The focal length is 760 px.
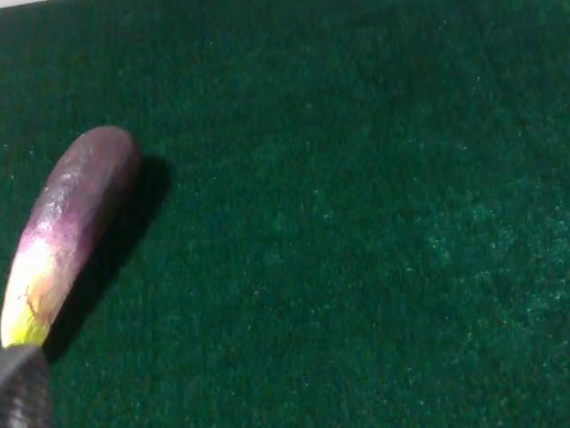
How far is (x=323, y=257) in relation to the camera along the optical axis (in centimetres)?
45.0

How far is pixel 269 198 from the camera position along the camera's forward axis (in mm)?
485

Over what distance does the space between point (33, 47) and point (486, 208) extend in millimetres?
379

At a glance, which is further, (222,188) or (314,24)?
(314,24)

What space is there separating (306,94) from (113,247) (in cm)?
17.2

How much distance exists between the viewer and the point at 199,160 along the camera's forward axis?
0.513 meters

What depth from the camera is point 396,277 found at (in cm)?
43.5

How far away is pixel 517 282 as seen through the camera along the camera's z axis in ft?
1.385

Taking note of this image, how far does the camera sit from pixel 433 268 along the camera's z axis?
435 millimetres

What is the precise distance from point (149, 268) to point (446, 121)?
216 mm

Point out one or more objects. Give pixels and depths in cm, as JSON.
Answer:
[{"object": "eggplant", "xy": [71, 224], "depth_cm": 44.7}]

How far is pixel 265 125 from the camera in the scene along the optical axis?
52.7 cm

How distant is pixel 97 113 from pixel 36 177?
0.066 meters

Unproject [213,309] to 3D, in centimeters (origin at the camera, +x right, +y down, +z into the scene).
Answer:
(-4.0, 5.4, 43.8)

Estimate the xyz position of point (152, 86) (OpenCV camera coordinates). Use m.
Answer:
(-0.097, -0.093, 0.567)

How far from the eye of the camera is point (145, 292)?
1.482ft

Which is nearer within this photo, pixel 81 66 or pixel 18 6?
pixel 81 66

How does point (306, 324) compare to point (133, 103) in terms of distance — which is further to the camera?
point (133, 103)
